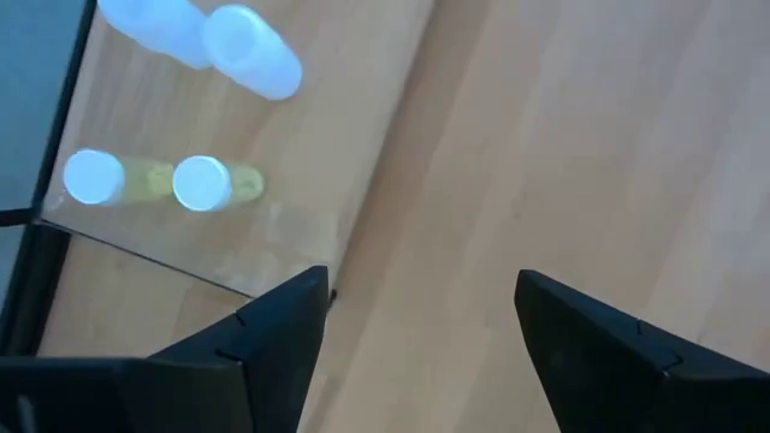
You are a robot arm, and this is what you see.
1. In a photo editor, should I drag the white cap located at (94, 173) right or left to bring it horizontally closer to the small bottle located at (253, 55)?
right
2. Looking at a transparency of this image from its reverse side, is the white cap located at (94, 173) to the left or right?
right
